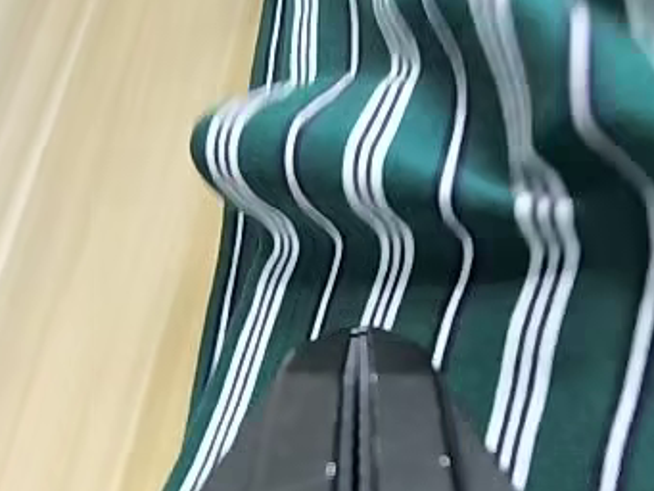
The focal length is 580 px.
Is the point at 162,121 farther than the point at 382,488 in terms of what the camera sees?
Yes

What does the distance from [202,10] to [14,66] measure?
0.580ft

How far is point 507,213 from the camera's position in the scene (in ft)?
0.344

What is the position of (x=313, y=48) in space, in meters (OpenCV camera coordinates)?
(-0.004, -0.056, 0.170)

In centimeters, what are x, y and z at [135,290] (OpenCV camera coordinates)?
(-6.3, 1.5, 19.2)

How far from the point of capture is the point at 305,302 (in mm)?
128

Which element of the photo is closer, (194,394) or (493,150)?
(493,150)

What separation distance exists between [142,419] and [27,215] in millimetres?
141

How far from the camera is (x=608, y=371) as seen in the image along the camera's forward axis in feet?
0.308

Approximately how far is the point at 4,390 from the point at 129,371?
0.075 meters

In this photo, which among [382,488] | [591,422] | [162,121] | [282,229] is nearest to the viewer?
[382,488]

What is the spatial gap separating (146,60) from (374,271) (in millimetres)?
175

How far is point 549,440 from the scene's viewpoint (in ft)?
0.311

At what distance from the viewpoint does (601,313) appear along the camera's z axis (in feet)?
0.319

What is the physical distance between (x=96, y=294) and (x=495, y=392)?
0.153 meters

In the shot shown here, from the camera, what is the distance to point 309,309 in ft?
0.415

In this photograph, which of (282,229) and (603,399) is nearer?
(603,399)

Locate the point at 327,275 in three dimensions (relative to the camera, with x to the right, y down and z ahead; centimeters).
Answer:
(0.0, 0.7, 12.6)

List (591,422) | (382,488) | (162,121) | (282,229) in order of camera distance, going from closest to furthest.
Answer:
1. (382,488)
2. (591,422)
3. (282,229)
4. (162,121)

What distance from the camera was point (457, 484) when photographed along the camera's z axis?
0.196ft

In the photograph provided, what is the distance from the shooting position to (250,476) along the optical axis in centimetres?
6.1

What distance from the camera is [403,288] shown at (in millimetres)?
112
